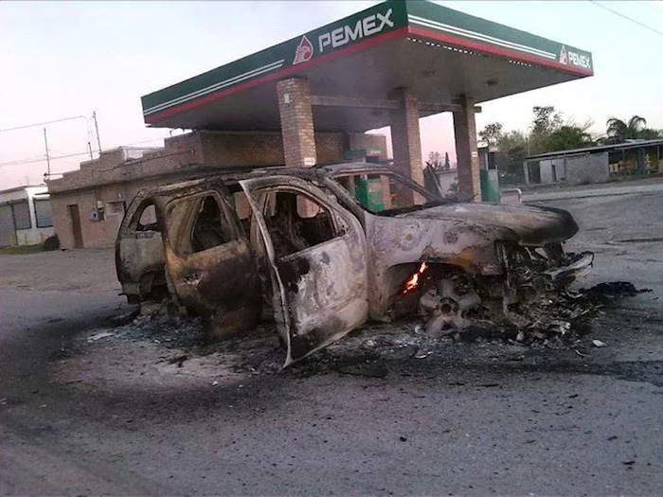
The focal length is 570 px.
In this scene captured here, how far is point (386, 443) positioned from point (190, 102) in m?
12.8

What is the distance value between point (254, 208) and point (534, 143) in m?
58.2

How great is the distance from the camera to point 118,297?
1057 cm

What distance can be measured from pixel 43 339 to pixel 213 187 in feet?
11.6

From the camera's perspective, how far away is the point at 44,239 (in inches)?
1433

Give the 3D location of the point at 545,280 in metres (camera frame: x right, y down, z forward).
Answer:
(2.09, 0.31, 5.53)

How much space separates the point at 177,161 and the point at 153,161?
1.49 m

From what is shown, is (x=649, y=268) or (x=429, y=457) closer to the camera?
(x=429, y=457)

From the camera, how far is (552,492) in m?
2.93

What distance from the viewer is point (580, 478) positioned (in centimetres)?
304

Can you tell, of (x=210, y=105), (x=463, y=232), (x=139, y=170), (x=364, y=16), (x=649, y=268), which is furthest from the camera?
(x=139, y=170)

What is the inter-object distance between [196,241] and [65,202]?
21.7 m

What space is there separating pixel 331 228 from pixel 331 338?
4.85 feet

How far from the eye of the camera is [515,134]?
6353cm

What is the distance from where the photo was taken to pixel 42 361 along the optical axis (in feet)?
21.2

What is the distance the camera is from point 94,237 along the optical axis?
2450cm

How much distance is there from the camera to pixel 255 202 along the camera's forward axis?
5453 millimetres

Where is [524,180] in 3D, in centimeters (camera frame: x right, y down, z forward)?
(1669, -590, 4900)

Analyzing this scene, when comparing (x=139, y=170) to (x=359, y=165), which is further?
(x=139, y=170)

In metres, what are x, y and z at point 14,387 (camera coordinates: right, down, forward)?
(-3.10, 1.36, 5.54)

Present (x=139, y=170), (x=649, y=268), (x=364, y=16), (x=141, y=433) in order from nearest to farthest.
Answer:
(x=141, y=433), (x=649, y=268), (x=364, y=16), (x=139, y=170)

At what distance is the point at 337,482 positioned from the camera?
10.6ft

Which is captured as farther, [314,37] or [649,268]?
[314,37]
